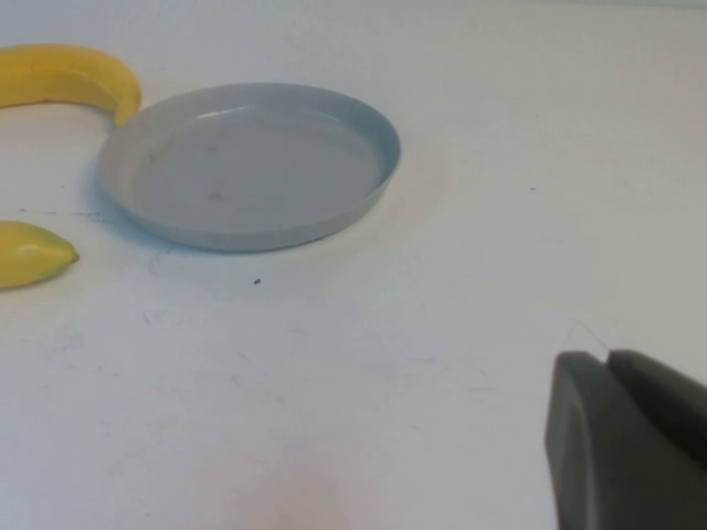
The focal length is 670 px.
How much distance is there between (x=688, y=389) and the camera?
100 millimetres

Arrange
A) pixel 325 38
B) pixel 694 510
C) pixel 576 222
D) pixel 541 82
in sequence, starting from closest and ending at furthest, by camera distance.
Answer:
pixel 694 510, pixel 576 222, pixel 541 82, pixel 325 38

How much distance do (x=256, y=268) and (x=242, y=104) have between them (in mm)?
192

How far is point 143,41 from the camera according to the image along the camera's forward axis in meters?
0.635

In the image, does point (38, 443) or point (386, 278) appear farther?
point (386, 278)

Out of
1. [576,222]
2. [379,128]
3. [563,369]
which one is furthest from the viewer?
[379,128]

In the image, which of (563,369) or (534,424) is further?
(534,424)

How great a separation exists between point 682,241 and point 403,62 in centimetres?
30.8

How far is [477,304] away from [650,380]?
0.851 feet

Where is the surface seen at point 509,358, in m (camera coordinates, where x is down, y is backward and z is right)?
(0.039, -0.331, 0.078)

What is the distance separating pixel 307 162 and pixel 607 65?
0.317 meters

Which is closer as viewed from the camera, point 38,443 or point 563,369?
point 563,369

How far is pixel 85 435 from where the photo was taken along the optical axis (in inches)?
11.52

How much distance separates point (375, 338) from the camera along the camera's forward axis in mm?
339

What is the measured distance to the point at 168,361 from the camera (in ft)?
1.069

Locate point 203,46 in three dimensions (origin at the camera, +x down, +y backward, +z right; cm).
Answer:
(-21.7, -62.9, -13.8)

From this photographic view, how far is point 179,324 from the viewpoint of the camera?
13.62 inches

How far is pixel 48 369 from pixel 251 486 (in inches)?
4.75

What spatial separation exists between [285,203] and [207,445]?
18.4 cm

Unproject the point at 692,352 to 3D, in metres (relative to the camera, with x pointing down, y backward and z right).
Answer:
(0.036, -0.336, 0.169)

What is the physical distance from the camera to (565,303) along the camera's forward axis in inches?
14.27

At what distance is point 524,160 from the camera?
47.8cm

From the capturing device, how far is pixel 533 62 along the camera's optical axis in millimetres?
613
